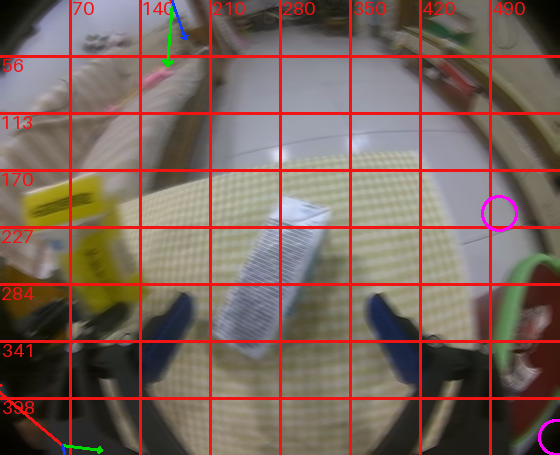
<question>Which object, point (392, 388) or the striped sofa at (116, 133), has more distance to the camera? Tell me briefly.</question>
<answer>Probably the striped sofa at (116, 133).</answer>
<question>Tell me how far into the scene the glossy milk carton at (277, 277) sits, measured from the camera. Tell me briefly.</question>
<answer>Estimated at 13.5 centimetres.</answer>
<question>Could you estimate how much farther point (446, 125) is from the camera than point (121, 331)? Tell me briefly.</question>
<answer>61.9 centimetres.</answer>
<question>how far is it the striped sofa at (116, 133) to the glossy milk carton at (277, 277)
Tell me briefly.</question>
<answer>About 95.2 centimetres, straight-line.</answer>
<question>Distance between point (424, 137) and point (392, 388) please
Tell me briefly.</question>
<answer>Around 108.8 centimetres, point to point.</answer>
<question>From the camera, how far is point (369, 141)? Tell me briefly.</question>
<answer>I'd estimate 83.3 centimetres.</answer>
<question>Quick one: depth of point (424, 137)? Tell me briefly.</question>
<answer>Depth: 79.5 centimetres.</answer>
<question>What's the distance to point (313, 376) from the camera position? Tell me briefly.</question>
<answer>Approximately 14.4 centimetres.</answer>
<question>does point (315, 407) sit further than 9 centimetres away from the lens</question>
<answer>Yes</answer>
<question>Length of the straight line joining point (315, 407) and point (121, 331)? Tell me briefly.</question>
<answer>Straight line: 23.3 centimetres.</answer>
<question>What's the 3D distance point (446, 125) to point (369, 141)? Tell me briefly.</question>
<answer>Looks like 56.8 centimetres.</answer>
